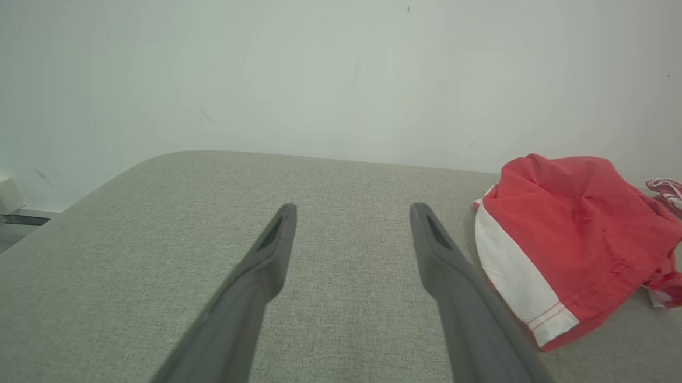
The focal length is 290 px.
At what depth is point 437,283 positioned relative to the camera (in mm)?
80

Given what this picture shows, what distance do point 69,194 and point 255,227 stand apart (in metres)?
0.73

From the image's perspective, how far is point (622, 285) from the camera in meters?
0.18

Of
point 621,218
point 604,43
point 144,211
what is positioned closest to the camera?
point 621,218

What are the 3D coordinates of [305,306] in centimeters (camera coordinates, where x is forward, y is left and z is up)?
(21.2, 2.7, -8.8)

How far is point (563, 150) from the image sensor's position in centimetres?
61.4

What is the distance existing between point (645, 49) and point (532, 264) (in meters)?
0.66

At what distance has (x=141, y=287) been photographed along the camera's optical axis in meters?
0.22

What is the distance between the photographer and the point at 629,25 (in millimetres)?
507

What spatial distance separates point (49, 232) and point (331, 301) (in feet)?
0.99

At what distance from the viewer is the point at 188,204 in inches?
12.66

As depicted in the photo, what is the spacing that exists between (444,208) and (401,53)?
357 millimetres

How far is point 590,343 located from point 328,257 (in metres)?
0.22

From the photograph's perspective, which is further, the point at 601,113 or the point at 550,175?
the point at 601,113

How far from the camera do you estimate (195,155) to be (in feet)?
1.54

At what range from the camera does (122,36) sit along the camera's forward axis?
0.55 meters

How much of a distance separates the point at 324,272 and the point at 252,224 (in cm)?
9.8

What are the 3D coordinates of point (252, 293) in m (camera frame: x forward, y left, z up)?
(0.073, 0.023, -0.027)

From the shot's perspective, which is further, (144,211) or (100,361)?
(144,211)

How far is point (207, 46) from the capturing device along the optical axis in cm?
55.5

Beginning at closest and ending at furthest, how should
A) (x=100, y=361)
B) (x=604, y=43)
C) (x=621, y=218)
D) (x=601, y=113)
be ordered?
(x=100, y=361) < (x=621, y=218) < (x=604, y=43) < (x=601, y=113)

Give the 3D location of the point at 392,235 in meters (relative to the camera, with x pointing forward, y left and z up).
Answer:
(0.285, -0.053, -0.045)

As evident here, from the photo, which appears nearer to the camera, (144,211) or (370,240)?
(370,240)
